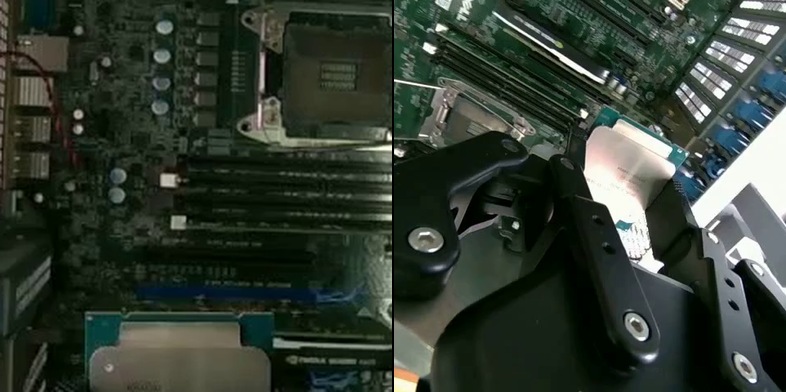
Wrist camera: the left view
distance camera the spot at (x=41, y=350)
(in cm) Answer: Approx. 30.9 centimetres
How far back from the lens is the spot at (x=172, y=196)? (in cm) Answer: Approx. 32.0 centimetres
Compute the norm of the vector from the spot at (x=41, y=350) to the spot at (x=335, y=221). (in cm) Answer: Approx. 16.0 centimetres
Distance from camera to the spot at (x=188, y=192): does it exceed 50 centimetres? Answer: No
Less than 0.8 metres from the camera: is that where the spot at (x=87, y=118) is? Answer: Yes
